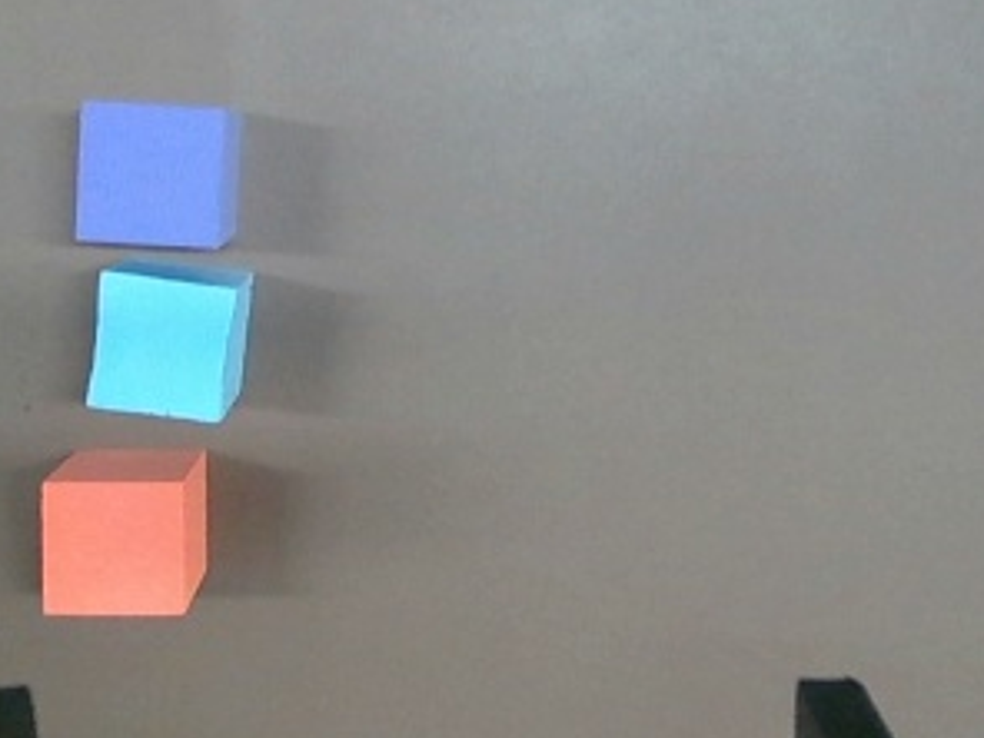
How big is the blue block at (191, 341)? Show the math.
Actual size ≈ 6.3 cm
Edges: (97, 331), (243, 348)
Apparent size = √((243 − 97)² + (348 − 331)²) = 147 px
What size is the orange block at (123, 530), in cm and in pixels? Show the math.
Actual size ≈ 7.3 cm
Edges: (123, 450), (123, 613)
Apparent size = 613 − 450 = 163 px
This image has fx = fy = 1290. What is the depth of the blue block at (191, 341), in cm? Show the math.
Depth = focal length × actual size ÷ apparent size = 1290 × 6.3 ÷ 147 = 55.3 cm
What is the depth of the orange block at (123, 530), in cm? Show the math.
Depth = focal length × actual size ÷ apparent size = 1290 × 7.3 ÷ 163 = 57.8 cm
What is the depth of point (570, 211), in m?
0.62
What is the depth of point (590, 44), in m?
0.61
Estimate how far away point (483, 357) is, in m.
0.62
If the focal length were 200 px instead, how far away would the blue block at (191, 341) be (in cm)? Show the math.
Depth = focal length × actual size ÷ apparent size = 200 × 6.3 ÷ 147 = 8.6 cm
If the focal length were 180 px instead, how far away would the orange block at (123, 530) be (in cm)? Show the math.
Depth = focal length × actual size ÷ apparent size = 180 × 7.3 ÷ 163 = 8.1 cm
